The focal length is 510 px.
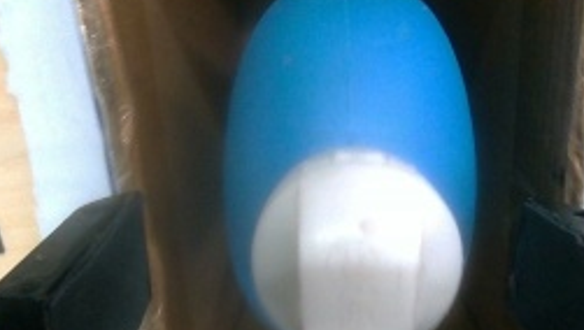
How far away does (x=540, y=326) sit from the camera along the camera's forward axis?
0.09 meters

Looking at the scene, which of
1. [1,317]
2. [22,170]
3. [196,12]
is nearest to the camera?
[1,317]

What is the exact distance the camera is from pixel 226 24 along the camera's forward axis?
0.702 feet

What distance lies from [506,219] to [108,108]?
9.4 centimetres

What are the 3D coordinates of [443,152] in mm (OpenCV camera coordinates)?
(28, -2, 96)

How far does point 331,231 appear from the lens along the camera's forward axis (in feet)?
0.24

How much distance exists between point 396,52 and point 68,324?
2.92 inches

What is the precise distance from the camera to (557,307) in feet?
0.27

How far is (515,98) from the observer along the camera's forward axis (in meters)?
0.13

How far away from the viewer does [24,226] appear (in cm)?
31.3

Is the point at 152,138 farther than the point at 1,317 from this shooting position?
Yes

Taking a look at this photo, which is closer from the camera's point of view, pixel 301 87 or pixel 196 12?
pixel 301 87

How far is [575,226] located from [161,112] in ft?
0.32

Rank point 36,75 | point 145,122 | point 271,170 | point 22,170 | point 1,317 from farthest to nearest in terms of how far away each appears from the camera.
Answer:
point 22,170 > point 36,75 > point 145,122 > point 271,170 > point 1,317

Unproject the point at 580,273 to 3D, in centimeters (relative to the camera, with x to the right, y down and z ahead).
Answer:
(4.4, 1.7, 7.7)

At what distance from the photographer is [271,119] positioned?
0.10m

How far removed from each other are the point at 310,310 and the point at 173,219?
6.7 centimetres

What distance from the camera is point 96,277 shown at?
0.07 m

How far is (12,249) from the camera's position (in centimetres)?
31.9

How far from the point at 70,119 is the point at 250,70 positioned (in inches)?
8.36

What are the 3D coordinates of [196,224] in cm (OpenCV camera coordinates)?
(-2.9, 1.8, 15.1)

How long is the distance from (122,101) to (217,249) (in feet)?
0.24
